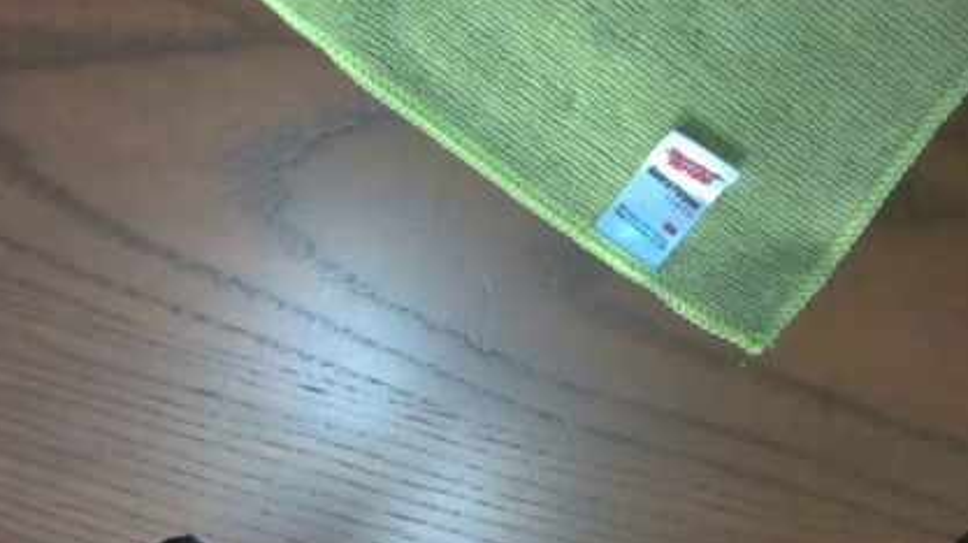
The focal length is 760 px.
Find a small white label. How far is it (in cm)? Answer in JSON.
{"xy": [667, 198], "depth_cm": 20.5}
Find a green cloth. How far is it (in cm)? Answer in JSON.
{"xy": [623, 42], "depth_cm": 19.9}
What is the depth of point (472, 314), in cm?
22.4
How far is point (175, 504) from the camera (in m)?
0.252
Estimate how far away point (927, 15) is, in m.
0.191
